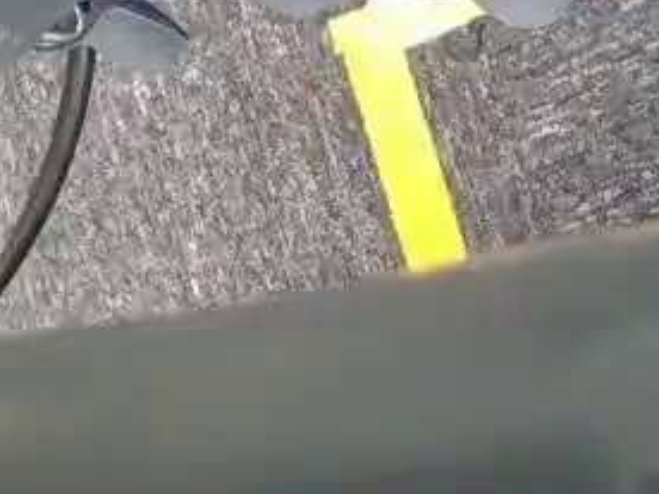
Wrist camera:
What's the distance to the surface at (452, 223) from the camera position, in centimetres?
About 63.1 centimetres.
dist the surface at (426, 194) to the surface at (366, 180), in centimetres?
About 4.3 centimetres.
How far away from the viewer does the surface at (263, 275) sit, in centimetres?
About 70.0 centimetres.
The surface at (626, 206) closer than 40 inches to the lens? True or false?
True.
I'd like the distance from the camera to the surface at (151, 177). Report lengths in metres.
About 0.744 metres.
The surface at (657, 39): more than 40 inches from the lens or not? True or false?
False.
